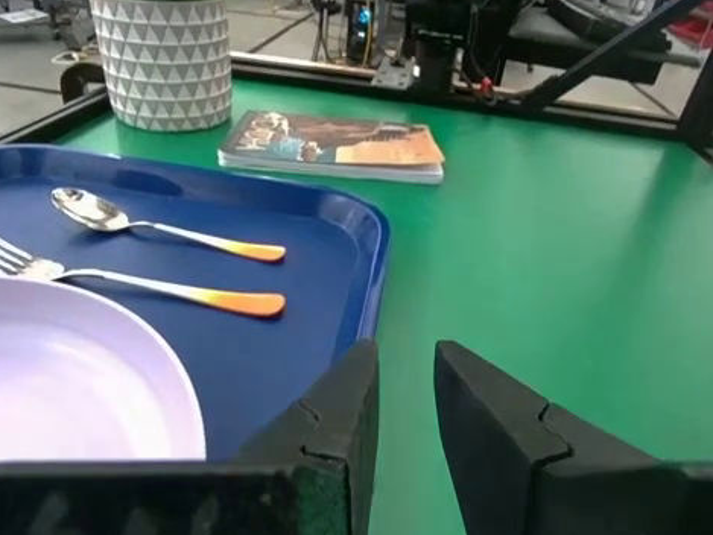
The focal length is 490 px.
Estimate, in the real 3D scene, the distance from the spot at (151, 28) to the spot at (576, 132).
0.773 metres.
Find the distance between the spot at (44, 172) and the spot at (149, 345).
0.333 metres.
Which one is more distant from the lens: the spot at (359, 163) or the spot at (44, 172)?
The spot at (359, 163).
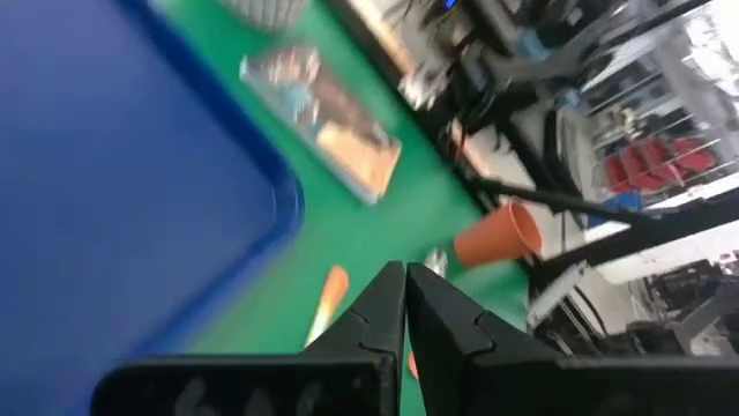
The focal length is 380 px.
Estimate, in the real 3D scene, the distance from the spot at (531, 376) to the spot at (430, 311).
0.039 metres.
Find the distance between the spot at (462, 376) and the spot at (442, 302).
0.019 metres.
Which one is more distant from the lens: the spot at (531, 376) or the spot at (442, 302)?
The spot at (442, 302).
